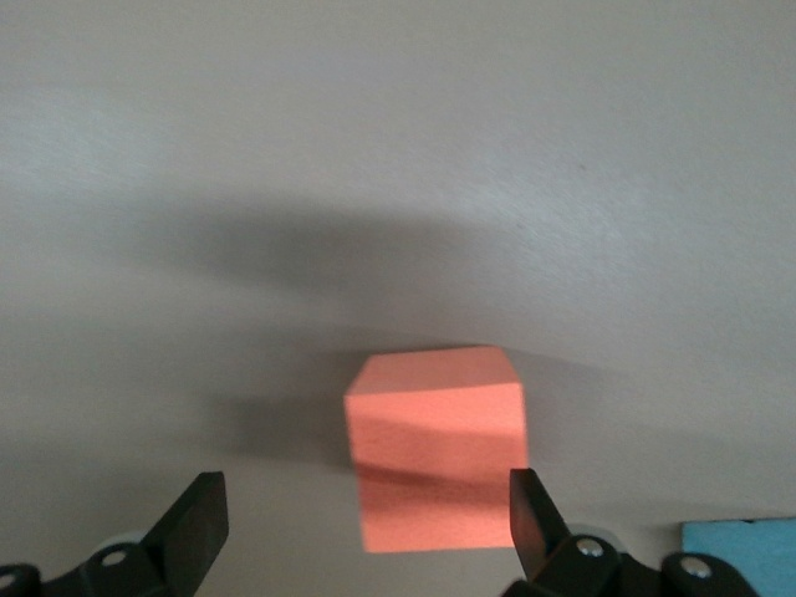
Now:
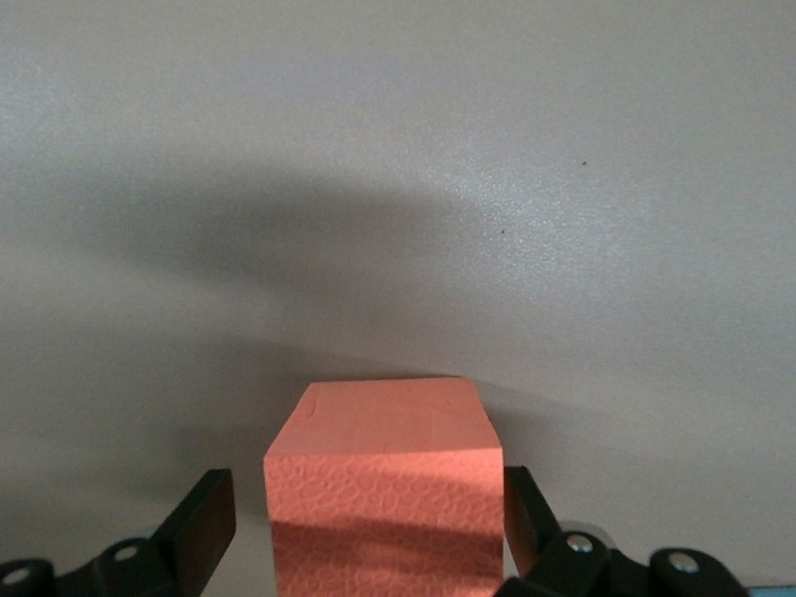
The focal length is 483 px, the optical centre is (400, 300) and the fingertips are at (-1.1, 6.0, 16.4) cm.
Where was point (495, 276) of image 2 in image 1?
[514, 262]
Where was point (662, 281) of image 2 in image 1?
[656, 259]
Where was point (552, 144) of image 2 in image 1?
[555, 153]
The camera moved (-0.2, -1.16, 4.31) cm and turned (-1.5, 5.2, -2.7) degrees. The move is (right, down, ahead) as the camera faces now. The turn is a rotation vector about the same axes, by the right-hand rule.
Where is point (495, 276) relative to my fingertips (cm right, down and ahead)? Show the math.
Match in image 1: (514, 262)
Lens distortion: small
Corrected for the turn = (514, 262) rotated by (1.5, -5.2, 2.7) degrees = (471, 254)
Shift in x = 471 - 495 = -24 px
Pixels from centre = 471 - 400 = 71 px
Depth = (focal length · move right - pixels from centre · move ahead) / shift = (483 · (-0.2) - 71 · 4.31) / (-24) = (-96.6 - 306.01) / (-24) = -402.61 / (-24) = 16.8 cm
Right of the camera = (x - centre x) · depth / focal length = (495 - 400) · 16.8 / 483 = 3.3 cm
Down from the camera = (y - centre y) · depth / focal length = (276 - 300) · 16.8 / 483 = -0.8 cm
Offset = (right, down, depth) - fingertips = (3.3, -0.8, 16.8) - (-1.1, 6.0, 16.4) = (4.4, -6.8, 0.4) cm
Between the fingers? no
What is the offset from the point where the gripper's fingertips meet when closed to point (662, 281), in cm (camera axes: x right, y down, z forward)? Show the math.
Match in image 1: (656, 259)
Lens distortion: small
Corrected for the turn = (656, 259) rotated by (1.5, -5.2, 2.7) degrees = (605, 259)
Shift in x = 605 - 662 = -57 px
Pixels from centre = 605 - 400 = 205 px
Depth = (focal length · move right - pixels from centre · move ahead) / shift = (483 · (-0.2) - 205 · 4.31) / (-57) = (-96.6 - 883.55) / (-57) = -980.15 / (-57) = 17.2 cm
Right of the camera = (x - centre x) · depth / focal length = (662 - 400) · 17.2 / 483 = 9.3 cm
Down from the camera = (y - centre y) · depth / focal length = (281 - 300) · 17.2 / 483 = -0.7 cm
Offset = (right, down, depth) - fingertips = (9.3, -0.7, 17.2) - (-1.1, 6.0, 16.4) = (10.4, -6.7, 0.8) cm
Between the fingers? no
